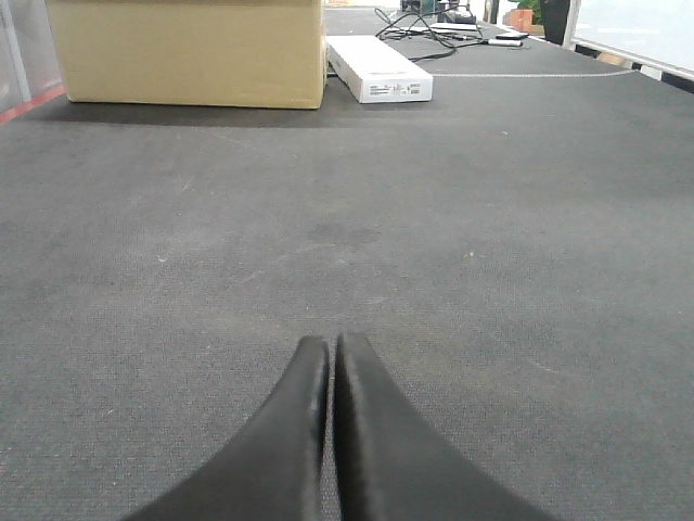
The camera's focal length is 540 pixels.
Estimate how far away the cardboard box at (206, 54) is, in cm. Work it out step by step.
True size ≈ 44.6 cm
Opposite edges: (58, 54), (324, 54)
Size in pixels = 324 − 58 = 266 px
Depth = focal length × true size ÷ size in pixels = 540 × 44.6 ÷ 266 = 90.5 cm
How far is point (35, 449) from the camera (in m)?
0.296
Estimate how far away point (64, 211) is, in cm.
57.3
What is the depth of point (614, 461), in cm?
29.2
